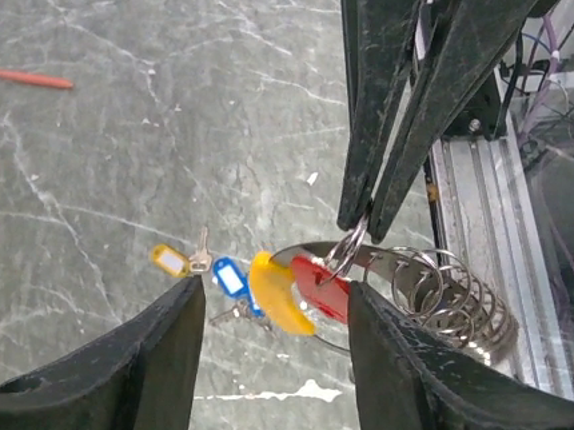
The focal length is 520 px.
depth of the spot at (154, 383): 9.6 cm
further back: the spot at (526, 50) or the spot at (39, 11): The spot at (39, 11)
estimated depth of the spot at (107, 294): 54.0 cm
measured depth of the spot at (443, 111): 11.7 cm
3D distance between the spot at (107, 294) and the spot at (443, 111): 48.9 cm
